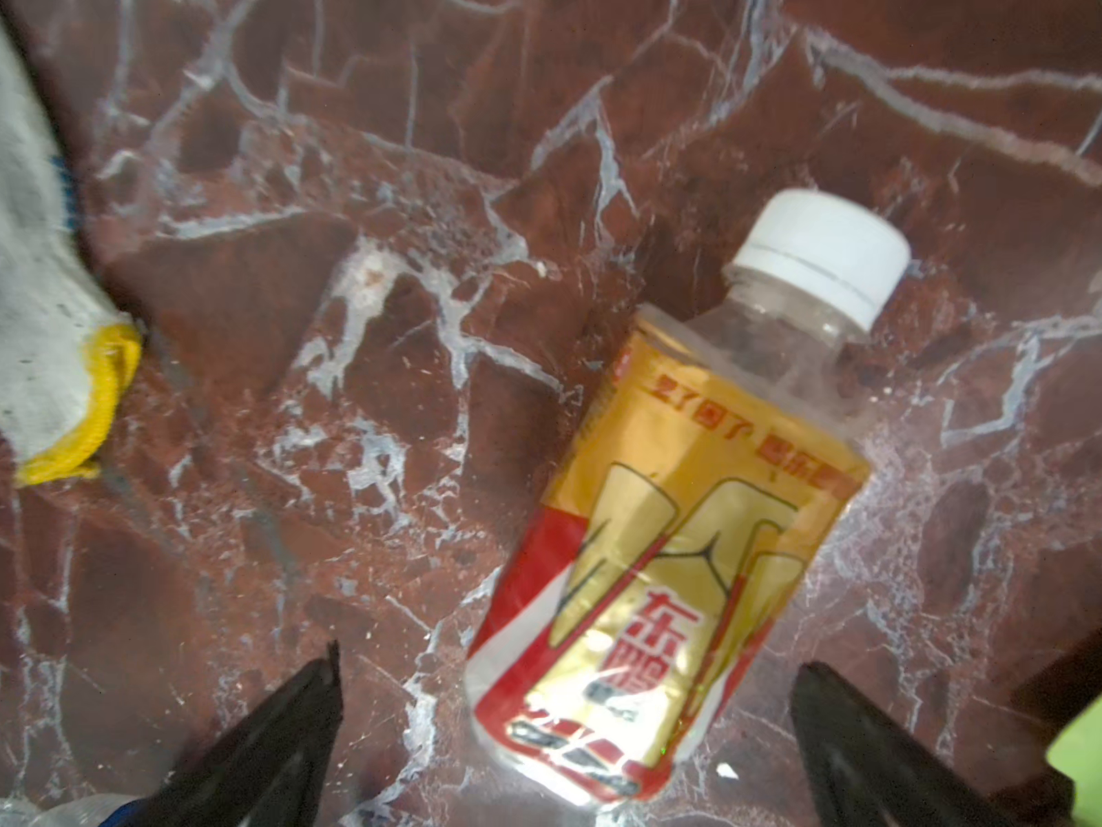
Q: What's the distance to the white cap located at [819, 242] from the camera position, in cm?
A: Approx. 9.2 cm.
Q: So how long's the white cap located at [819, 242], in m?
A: Approx. 0.030 m.
